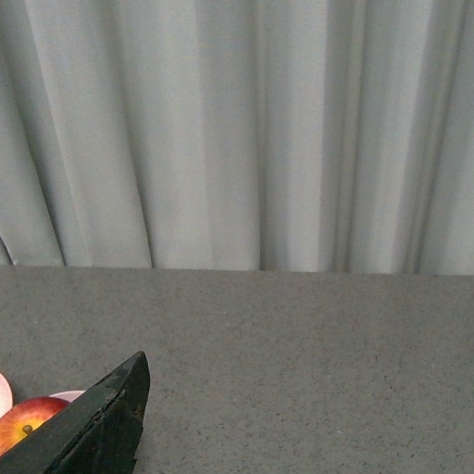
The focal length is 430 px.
In the gripper's frame, the apple's up/down displacement from the approach line is 203mm down.
The left/right displacement of the apple relative to the tool tip is 210mm left.
The depth of the apple is 341mm.
